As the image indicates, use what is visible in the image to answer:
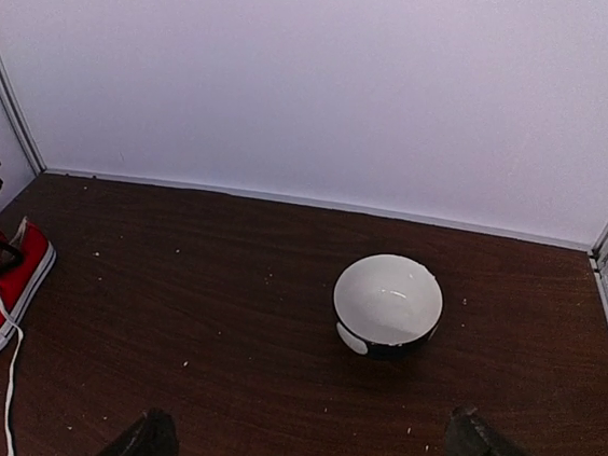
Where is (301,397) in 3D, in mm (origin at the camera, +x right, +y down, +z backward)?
(-3, 169, -340)

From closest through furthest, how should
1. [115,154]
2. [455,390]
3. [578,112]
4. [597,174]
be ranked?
[455,390], [578,112], [597,174], [115,154]

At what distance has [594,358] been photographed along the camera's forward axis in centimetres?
33.0

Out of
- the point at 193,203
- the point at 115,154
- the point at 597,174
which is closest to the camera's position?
the point at 597,174

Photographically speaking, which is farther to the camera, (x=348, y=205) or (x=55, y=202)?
(x=55, y=202)

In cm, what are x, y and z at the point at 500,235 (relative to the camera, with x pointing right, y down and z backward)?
(29.6, 1.0, -49.7)

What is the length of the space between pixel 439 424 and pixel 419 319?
110 mm

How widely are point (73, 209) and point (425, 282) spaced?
60.3cm

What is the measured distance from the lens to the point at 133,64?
0.494 m

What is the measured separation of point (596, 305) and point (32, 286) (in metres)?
0.816

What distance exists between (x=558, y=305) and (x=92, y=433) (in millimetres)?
582

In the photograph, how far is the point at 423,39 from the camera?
1.224ft

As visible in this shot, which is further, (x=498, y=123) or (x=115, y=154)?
(x=115, y=154)

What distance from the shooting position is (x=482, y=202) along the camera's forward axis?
49.2 centimetres

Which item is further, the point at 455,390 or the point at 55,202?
the point at 55,202

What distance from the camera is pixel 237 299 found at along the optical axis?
1.423 ft

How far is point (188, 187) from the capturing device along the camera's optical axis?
611mm

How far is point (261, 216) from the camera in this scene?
0.544m

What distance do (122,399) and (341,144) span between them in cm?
42.6

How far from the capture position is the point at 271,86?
469mm

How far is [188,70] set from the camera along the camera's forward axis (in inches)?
18.95

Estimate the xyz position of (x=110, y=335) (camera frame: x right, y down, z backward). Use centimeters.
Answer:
(-23.9, 13.2, -39.5)

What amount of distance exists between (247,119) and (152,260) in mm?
244
